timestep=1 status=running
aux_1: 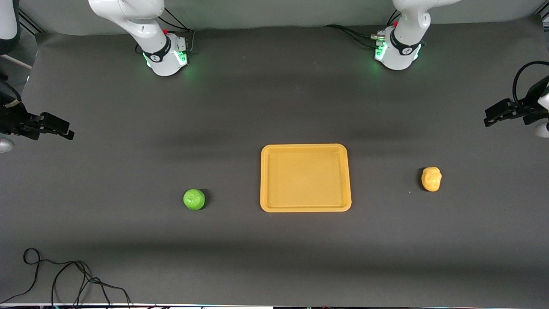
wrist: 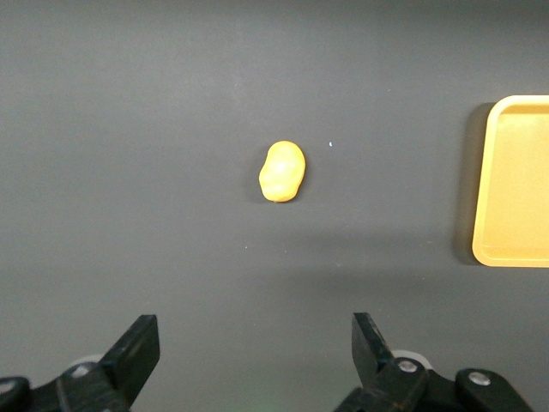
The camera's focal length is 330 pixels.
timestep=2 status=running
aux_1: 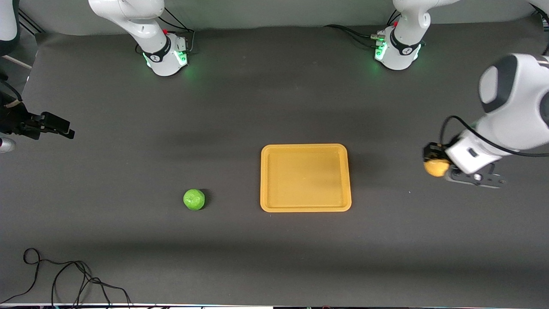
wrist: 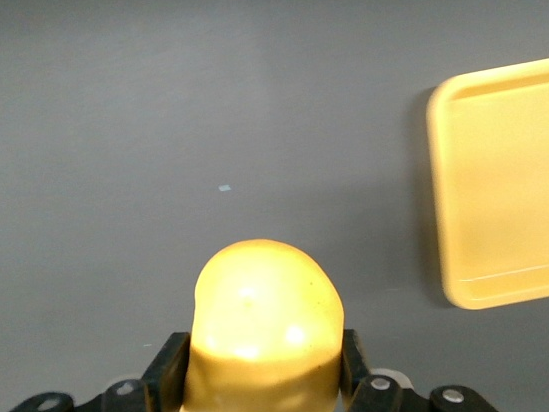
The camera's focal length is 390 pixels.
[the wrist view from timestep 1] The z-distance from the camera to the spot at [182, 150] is 54.4 cm.
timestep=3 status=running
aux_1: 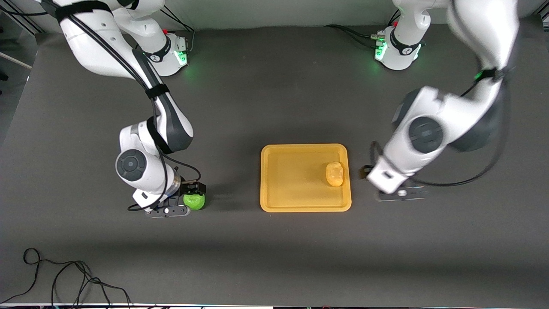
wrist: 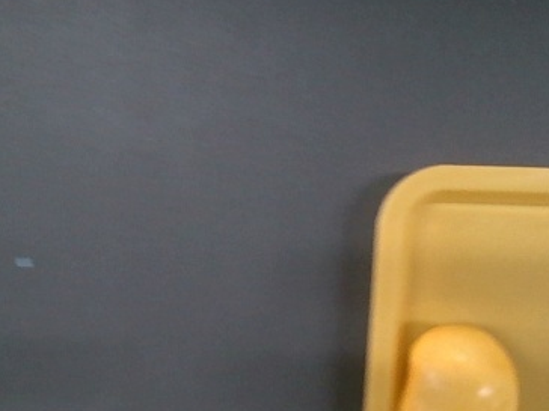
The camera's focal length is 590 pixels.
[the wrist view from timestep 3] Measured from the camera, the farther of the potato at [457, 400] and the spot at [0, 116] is the spot at [0, 116].
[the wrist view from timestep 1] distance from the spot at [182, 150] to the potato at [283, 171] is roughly 17.6 cm
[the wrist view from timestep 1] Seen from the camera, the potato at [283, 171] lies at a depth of 49.6 cm.
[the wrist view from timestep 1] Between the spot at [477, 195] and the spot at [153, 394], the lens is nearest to the spot at [477, 195].
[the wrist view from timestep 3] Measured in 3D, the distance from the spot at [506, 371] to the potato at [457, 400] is 3.2 cm.
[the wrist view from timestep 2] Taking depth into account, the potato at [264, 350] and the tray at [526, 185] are 42.6 cm apart.
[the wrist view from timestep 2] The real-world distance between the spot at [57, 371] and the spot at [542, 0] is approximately 70.2 cm.
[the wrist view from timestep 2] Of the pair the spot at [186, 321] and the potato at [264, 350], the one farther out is the spot at [186, 321].
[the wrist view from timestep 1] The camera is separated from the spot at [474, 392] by 9.1 cm.
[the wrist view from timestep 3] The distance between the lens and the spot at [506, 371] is 32.8 cm.
